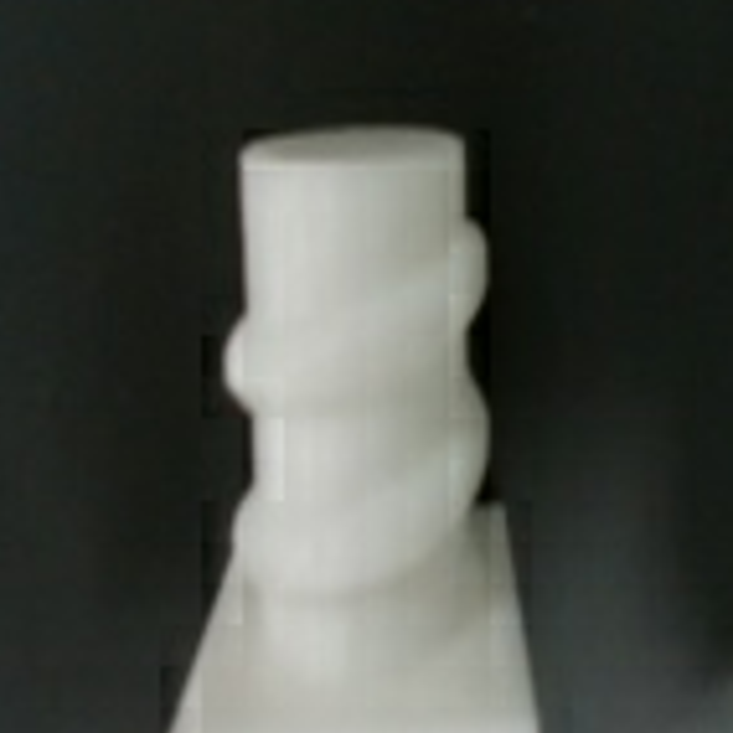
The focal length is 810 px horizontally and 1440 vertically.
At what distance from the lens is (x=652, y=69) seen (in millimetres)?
84

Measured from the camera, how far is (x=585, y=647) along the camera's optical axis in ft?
0.308

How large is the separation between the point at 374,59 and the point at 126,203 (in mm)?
28

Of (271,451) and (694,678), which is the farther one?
(694,678)

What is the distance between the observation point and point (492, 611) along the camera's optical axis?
81mm

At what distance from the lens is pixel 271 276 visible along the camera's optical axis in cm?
7.0

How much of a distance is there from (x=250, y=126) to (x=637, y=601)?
5.3cm

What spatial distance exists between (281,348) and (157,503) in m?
0.030

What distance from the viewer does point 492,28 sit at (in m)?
0.085

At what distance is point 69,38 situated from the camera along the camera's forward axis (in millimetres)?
88

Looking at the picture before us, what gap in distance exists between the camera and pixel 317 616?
0.076m

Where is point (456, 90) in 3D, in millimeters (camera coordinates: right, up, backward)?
(10, 16, -86)

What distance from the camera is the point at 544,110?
86mm

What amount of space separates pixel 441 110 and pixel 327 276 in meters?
0.021

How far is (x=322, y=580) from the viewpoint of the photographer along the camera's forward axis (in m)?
0.075

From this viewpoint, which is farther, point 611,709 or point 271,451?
point 611,709

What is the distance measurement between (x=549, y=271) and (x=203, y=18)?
0.129 feet

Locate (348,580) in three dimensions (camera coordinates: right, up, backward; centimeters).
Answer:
(-0.2, -1.1, -7.5)

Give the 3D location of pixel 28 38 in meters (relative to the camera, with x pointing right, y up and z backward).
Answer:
(-0.034, 0.019, -0.089)

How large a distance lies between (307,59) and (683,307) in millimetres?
44
